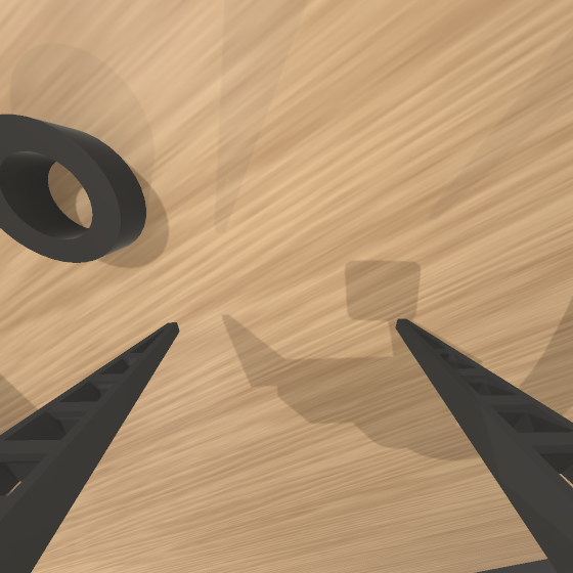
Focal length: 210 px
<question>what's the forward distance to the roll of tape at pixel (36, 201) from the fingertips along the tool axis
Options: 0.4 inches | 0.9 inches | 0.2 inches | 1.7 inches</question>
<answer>0.9 inches</answer>
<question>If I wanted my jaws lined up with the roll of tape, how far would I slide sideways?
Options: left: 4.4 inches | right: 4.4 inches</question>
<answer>left: 4.4 inches</answer>
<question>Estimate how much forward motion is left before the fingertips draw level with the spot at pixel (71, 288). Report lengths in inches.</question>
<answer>1.2 inches</answer>
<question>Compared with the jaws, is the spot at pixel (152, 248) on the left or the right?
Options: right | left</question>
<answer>left</answer>
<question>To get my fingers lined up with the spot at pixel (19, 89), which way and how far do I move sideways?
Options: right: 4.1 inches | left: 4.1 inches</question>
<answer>left: 4.1 inches</answer>
